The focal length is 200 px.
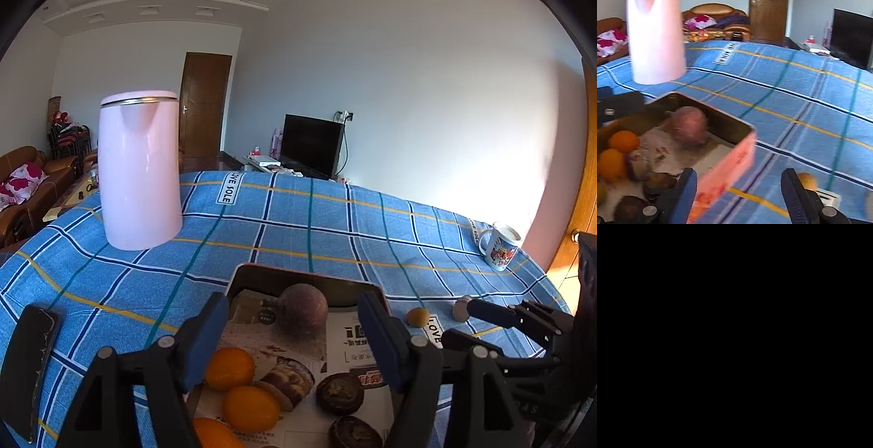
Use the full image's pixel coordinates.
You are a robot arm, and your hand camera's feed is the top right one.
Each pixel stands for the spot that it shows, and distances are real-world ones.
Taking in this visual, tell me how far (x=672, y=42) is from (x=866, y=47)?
1.502 metres

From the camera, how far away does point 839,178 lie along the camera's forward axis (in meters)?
0.201

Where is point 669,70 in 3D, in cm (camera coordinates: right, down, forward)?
(-14.5, -9.3, 41.8)

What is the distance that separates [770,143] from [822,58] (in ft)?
0.855

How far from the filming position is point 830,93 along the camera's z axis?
1.144 ft

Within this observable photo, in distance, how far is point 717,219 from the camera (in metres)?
0.163

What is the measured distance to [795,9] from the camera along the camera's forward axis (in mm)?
3554

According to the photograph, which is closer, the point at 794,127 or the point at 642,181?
the point at 642,181

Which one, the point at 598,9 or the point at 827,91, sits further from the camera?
the point at 598,9

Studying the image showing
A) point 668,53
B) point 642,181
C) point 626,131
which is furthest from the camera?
point 668,53

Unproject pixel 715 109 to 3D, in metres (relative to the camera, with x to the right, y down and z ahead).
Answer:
(-0.024, -0.004, 0.238)

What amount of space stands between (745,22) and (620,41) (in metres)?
2.173

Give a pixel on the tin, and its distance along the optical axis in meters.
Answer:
(732,167), 0.183 meters

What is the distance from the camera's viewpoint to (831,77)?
36.6cm

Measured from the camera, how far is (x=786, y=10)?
12.653 feet

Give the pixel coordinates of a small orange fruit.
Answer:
[806, 180]

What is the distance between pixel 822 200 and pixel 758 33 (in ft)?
14.364

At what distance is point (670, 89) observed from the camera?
0.386 metres

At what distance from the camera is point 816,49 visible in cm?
196.7
